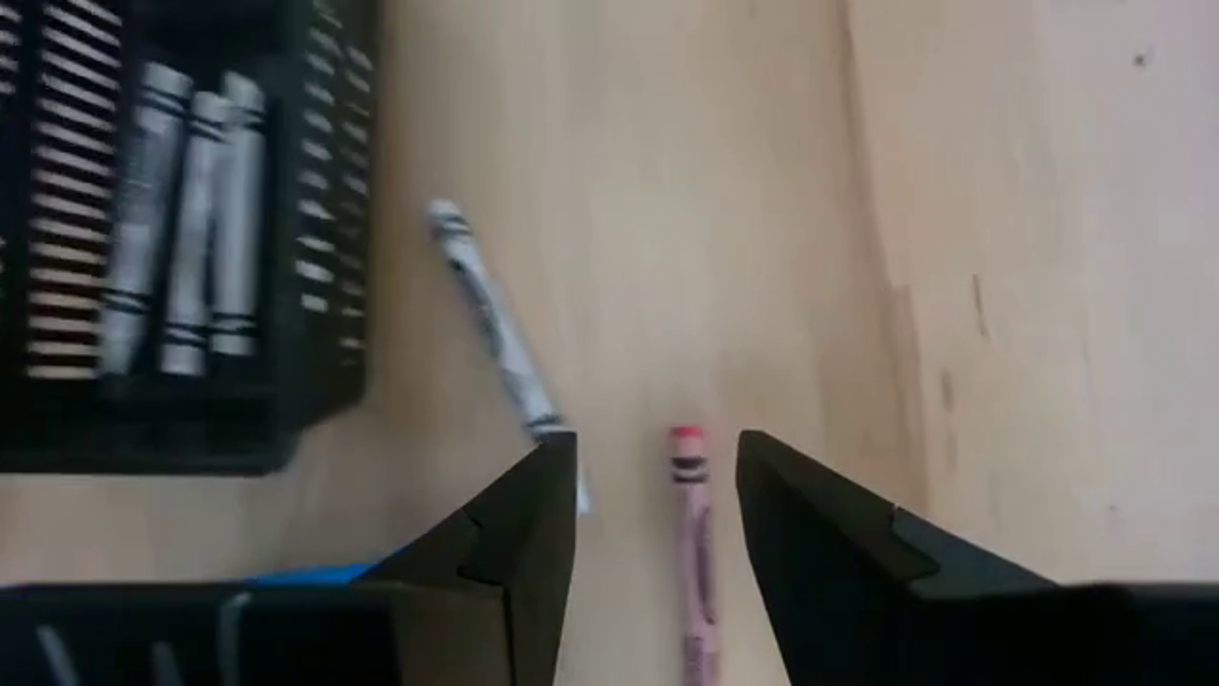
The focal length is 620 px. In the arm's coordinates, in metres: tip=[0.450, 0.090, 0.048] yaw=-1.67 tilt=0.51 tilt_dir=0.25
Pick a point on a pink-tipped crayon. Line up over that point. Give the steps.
Pink-tipped crayon: pixel (692, 467)
Where the gripper would land: (682, 443)
Gap right in the picture ≈ 0.002 m
Gap up in the picture ≈ -0.006 m
Picture right, in the arm's axes = (cos(yaw), sin(yaw)) = (cos(-1.67), sin(-1.67)) = (-0.099, -0.995)
Picture up, in the arm's axes = (-sin(yaw), cos(yaw)) = (0.995, -0.099)
Move = gap right × picture right + gap up × picture up = 0.002 × (-0.099, -0.995) + (-0.006) × (0.995, -0.099) = (-0.006, -0.001) m
Goal = tip + move = (0.450, 0.090) + (-0.006, -0.001) = (0.444, 0.089) m
Length of the move = √((-0.006)² + (-0.001)²) = 0.006 m
Lined up to begin with (within 0.02 m)? 0.006 < 0.02, so yes
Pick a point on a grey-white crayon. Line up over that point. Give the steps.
Grey-white crayon: pixel (450, 227)
Where the gripper would land: (682, 443)
Gap right in the picture ≈ -0.062 m
Gap up in the picture ≈ 0.058 m
Picture right, in the arm's axes = (cos(yaw), sin(yaw)) = (cos(-1.67), sin(-1.67)) = (-0.099, -0.995)
Picture up, in the arm's axes = (-sin(yaw), cos(yaw)) = (0.995, -0.099)
Move = gap right × picture right + gap up × picture up = -0.062 × (-0.099, -0.995) + 0.058 × (0.995, -0.099) = (0.064, 0.056) m
Goal = tip + move = (0.450, 0.090) + (0.064, 0.056) = (0.514, 0.146) m
Length of the move = √(0.064² + 0.056²) = 0.085 m
Lined up to begin with (within 0.02 m)? 0.085 ≥ 0.02, so no
